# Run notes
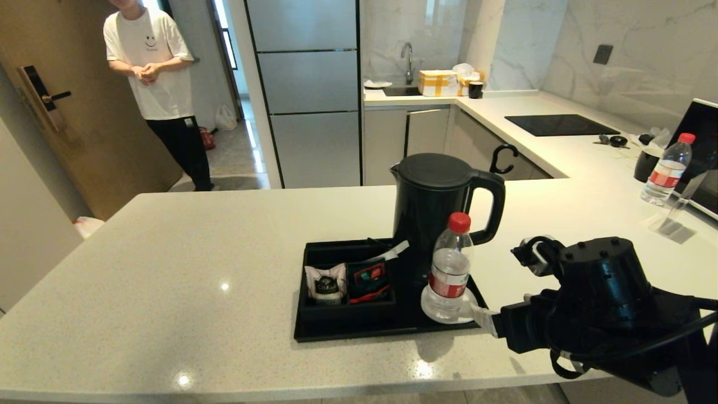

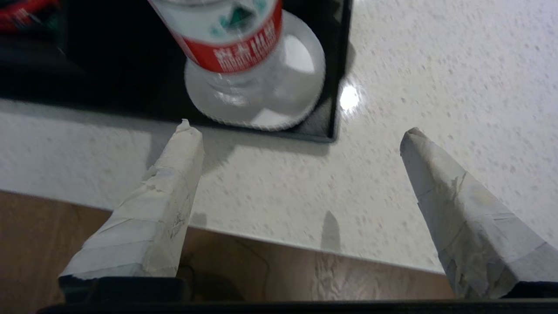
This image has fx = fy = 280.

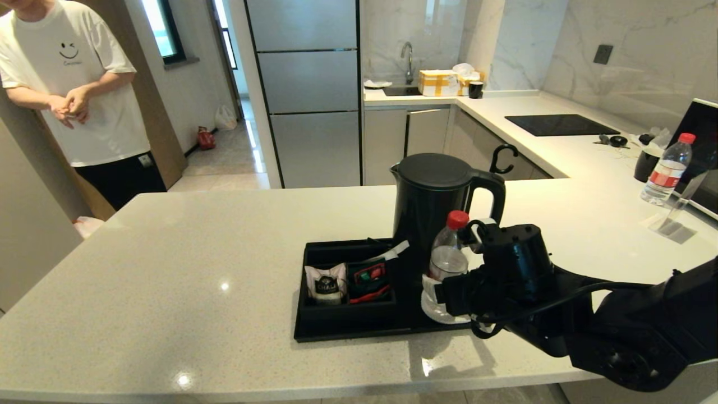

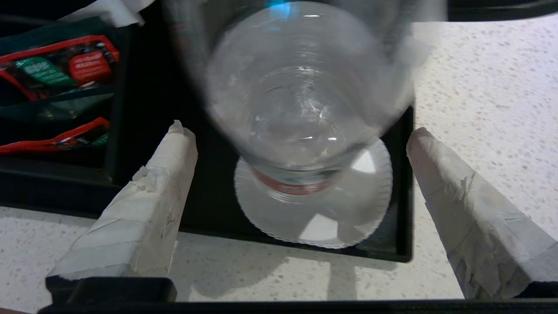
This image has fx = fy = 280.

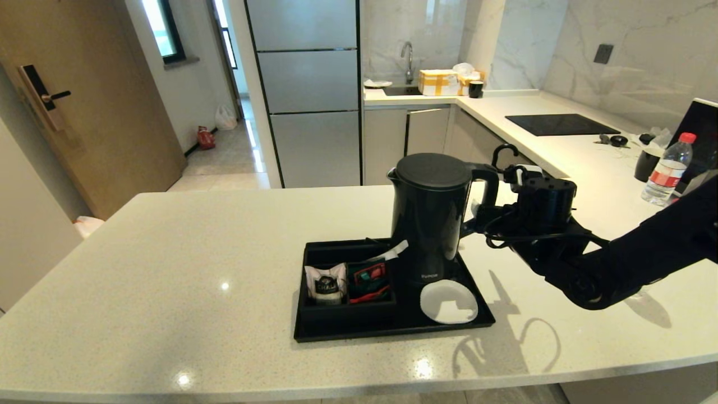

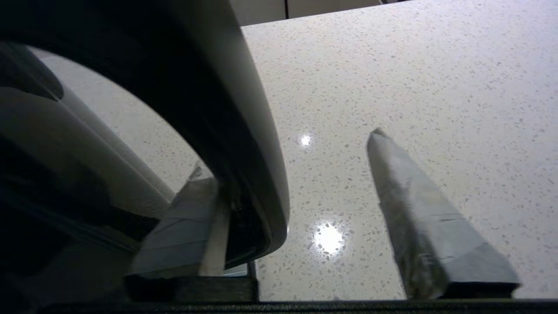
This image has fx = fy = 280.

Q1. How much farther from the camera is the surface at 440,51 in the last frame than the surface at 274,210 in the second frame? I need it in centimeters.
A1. 12.8 cm

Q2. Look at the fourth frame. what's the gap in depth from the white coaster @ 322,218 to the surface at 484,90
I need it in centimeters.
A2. approximately 2.9 cm

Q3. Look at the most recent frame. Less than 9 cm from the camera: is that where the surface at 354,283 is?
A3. nope

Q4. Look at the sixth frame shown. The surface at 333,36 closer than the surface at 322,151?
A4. nope

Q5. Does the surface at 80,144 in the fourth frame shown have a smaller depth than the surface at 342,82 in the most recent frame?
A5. yep

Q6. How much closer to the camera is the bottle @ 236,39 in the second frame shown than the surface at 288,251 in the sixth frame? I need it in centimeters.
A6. 10.3 cm

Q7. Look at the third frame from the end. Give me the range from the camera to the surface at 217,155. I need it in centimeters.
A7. approximately 20.8 cm

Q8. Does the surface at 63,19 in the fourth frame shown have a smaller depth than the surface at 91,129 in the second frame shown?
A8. yep

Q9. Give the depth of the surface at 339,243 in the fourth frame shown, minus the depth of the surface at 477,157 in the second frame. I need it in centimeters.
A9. -3.3 cm

